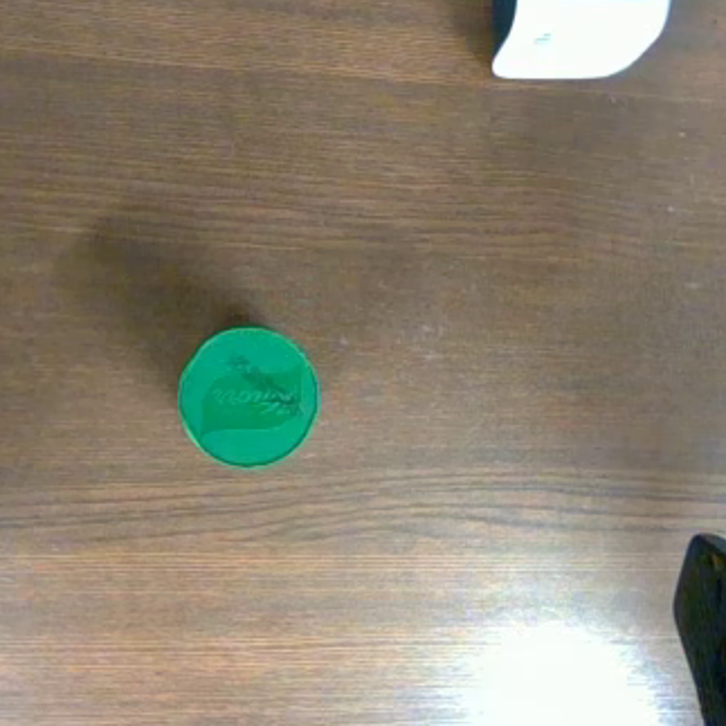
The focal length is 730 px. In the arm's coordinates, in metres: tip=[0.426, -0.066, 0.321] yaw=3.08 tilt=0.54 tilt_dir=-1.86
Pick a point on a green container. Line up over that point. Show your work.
Green container: at (248, 396)
Where the gripper would land: (247, 429)
Offset right in the picture ≈ 0.000 m
Offset up in the picture ≈ 0.016 m
Picture right, in the arm's axes = (cos(yaw), sin(yaw)) = (cos(3.08), sin(3.08)) = (-0.998, 0.062)
Picture up, in the arm's axes = (-sin(yaw), cos(yaw)) = (-0.062, -0.998)
Move = offset right × picture right + offset up × picture up = 0.000 × (-0.998, 0.062) + 0.016 × (-0.062, -0.998) = (-0.001, -0.016) m
Goal = tip + move = (0.426, -0.066) + (-0.001, -0.016) = (0.425, -0.082) m
Distance to move = √((-0.001)² + (-0.016)²) = 0.016 m
Lined up before the move (within 0.02 m)? 0.016 < 0.02, so yes
